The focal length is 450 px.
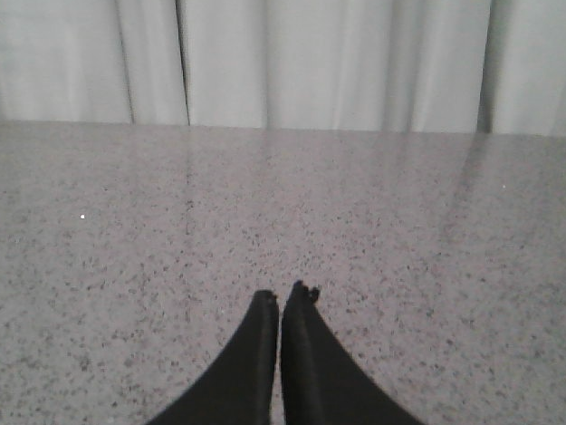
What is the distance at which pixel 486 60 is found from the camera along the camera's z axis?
1.963ft

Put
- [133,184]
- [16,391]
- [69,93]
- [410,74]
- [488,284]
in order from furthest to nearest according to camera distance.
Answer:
[410,74] → [69,93] → [133,184] → [488,284] → [16,391]

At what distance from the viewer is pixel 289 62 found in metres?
0.57

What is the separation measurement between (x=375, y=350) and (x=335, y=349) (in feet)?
0.51

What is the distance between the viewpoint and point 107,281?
0.891 ft

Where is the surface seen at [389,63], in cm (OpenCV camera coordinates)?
(13.9, -19.3, 57.7)

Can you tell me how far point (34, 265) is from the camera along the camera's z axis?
282 millimetres

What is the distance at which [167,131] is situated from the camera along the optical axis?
55.2 centimetres

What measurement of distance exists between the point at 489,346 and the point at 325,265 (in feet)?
0.34

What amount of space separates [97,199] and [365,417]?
35.2 cm

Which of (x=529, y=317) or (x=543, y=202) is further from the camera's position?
(x=543, y=202)

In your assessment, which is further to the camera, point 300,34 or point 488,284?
point 300,34

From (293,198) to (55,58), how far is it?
13.46 inches

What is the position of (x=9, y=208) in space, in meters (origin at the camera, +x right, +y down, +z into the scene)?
(-0.213, -0.003, 0.351)

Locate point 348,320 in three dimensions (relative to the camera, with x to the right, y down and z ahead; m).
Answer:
(0.036, 0.059, 0.249)

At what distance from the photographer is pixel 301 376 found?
3.04 inches

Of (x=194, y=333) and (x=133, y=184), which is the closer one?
(x=194, y=333)

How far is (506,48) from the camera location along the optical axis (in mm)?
574

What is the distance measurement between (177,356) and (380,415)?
172 millimetres

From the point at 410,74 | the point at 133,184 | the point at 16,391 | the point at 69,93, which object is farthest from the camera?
the point at 410,74

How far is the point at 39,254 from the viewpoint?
294 mm

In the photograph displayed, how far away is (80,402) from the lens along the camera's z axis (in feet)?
0.63

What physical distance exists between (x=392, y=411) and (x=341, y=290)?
209 mm
